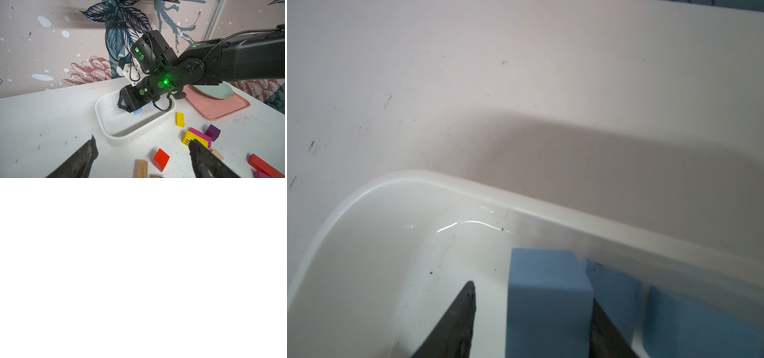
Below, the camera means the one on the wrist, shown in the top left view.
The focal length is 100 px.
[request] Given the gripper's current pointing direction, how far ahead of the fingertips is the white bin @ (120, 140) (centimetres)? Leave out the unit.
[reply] 9.6
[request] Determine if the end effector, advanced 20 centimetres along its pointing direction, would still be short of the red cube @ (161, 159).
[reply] No.
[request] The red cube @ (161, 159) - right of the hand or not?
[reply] Yes.
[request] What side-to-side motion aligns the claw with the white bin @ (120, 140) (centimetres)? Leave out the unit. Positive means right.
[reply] -5.0
